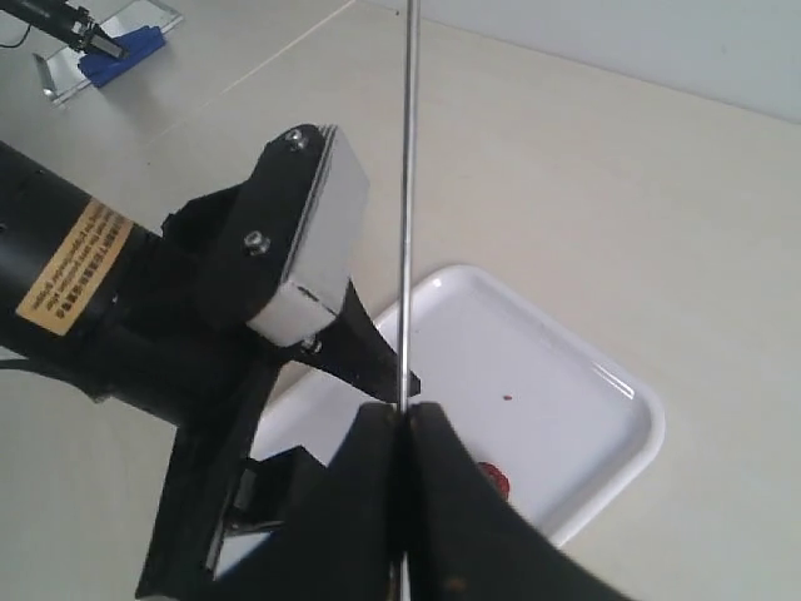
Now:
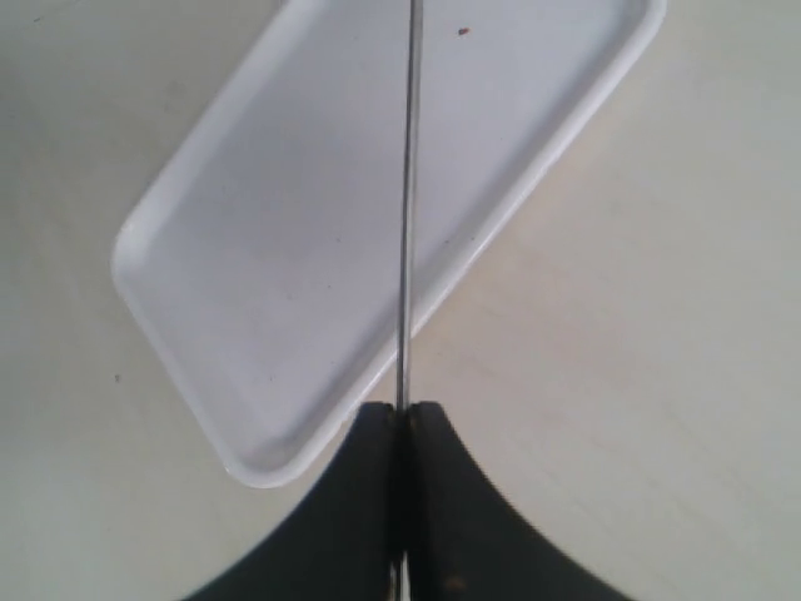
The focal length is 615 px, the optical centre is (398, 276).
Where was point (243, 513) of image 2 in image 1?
out of view
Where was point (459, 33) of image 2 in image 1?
[504, 398]
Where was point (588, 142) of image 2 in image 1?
[598, 526]
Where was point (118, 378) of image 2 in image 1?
out of view
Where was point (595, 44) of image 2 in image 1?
[608, 445]
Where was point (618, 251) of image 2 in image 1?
out of view
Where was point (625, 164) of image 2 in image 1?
[625, 555]
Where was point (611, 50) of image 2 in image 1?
[620, 455]
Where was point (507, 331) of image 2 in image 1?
out of view
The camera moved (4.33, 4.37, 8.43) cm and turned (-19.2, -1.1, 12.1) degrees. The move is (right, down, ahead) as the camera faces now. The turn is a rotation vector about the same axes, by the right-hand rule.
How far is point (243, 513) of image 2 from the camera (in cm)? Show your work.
Match in image 1: out of view, so can't triangulate
Depth by eye ≈ 26.7 cm
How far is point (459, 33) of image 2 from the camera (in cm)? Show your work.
Match in image 1: (504, 398)
Lens distortion: small
With the camera's turn undone = (504, 398) rotated by (19.2, 1.1, -12.1) degrees = (517, 165)
Shift in y = 165 - 33 = 132 px
Pixels from centre = 165 - 276 = -111 px
Depth = (focal length · move down - pixels from centre · move ahead) / shift = (615 · 4.37 - (-111) · 8.43) / 132 = (2687.55 - (-935.73)) / 132 = 3623.28 / 132 = 27.4 cm
